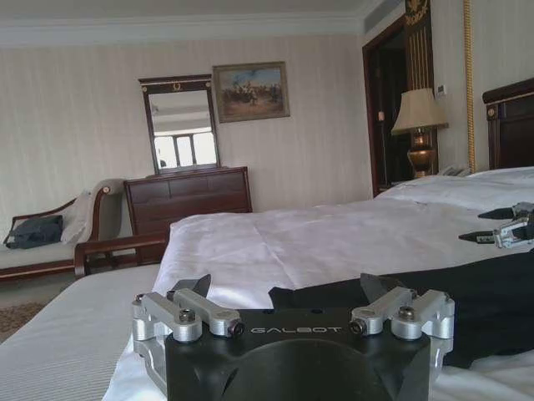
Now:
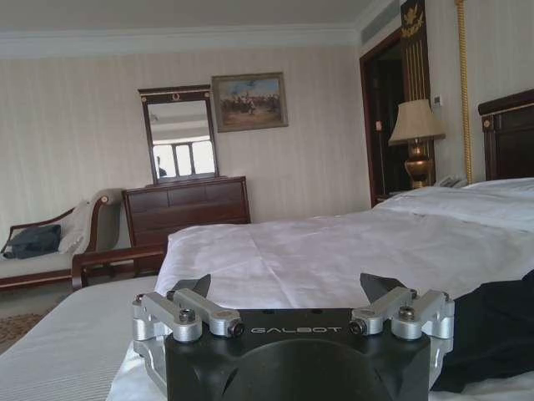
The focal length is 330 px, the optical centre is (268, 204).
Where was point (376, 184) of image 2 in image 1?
[378, 174]
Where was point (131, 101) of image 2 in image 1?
[132, 91]
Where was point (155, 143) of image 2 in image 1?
[156, 134]
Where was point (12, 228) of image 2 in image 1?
[14, 219]
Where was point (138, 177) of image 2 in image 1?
[140, 168]
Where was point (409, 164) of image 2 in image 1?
[411, 154]
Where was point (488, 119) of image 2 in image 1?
[493, 107]
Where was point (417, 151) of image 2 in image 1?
[420, 141]
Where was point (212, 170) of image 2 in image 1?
[213, 160]
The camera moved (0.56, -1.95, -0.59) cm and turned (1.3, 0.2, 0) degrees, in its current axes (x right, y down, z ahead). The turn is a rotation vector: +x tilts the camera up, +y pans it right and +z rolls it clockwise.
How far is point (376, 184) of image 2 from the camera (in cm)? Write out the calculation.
Match in image 1: (378, 174)
Lens distortion: small
With the camera's turn undone = (378, 174) rotated by (-1.3, -0.2, 0) degrees = (377, 182)
Shift in y = 182 − 184 = -2 px, too small to triangulate
Depth ≈ 392.4 cm
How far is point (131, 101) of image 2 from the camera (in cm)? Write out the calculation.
Match in image 1: (132, 91)
Lens distortion: small
With the camera's turn undone = (132, 91) rotated by (-1.3, -0.2, 0) degrees = (132, 99)
Shift in y = 99 − 101 = -2 px, too small to triangulate
Depth ≈ 344.2 cm
